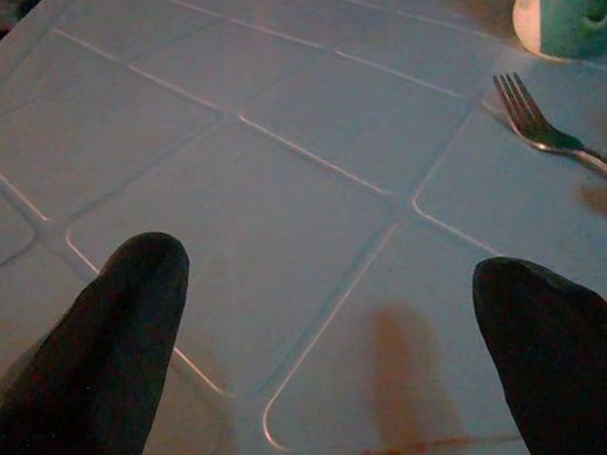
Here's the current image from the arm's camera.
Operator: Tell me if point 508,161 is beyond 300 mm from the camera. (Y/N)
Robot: N.
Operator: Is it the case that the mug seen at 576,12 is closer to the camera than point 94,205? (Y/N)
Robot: N.
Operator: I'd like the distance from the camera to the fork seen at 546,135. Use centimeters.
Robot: 22.2
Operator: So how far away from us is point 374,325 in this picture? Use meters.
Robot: 0.144
